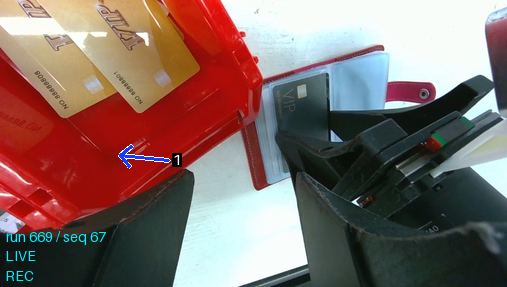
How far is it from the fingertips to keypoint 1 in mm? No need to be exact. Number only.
103
